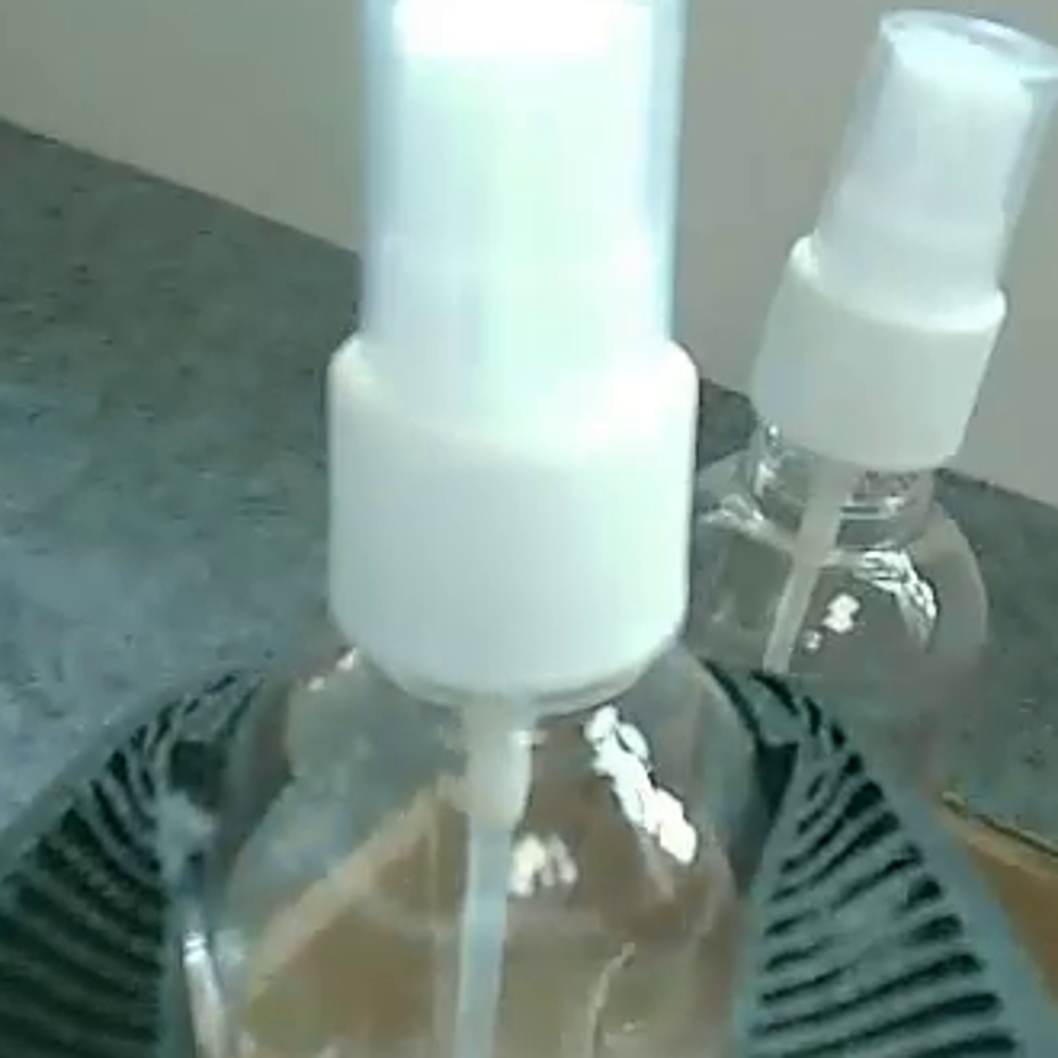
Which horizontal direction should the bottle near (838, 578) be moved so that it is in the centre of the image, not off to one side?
left
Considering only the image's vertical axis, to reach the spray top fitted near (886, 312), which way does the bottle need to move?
up
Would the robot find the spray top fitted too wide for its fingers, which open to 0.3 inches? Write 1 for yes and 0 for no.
1
